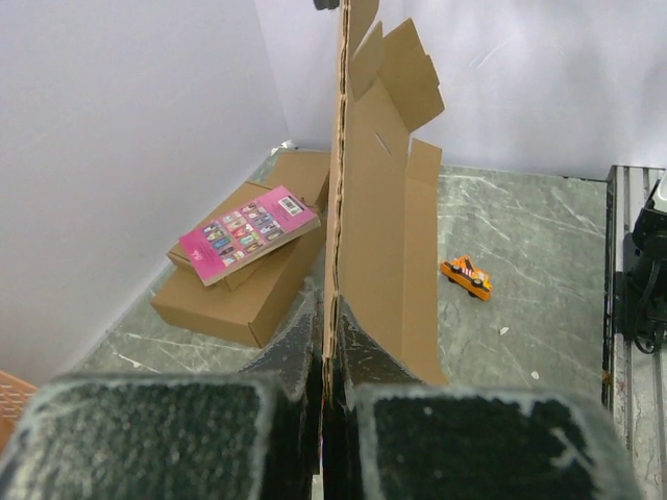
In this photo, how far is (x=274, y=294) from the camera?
612 millimetres

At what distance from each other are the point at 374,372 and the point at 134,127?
2.344 ft

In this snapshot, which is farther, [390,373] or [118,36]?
[118,36]

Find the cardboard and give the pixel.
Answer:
(374,209)

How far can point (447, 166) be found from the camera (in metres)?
0.845

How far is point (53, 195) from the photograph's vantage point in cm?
57.8

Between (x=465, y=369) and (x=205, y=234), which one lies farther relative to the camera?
(x=205, y=234)

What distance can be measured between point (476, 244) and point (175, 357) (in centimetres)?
51.4

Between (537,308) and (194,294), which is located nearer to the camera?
(537,308)

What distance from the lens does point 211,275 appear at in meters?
0.584

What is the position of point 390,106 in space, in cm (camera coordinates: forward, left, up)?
(50.9, -7.2, 18.3)

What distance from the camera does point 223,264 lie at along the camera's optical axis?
1.958 feet

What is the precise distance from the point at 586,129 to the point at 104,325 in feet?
3.020

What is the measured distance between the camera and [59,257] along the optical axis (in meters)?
0.607

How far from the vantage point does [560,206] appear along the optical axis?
27.94 inches

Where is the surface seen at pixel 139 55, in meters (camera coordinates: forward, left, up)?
(0.641, 0.307, 0.313)

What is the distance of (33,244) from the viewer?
569 mm

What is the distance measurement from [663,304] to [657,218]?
0.429 ft
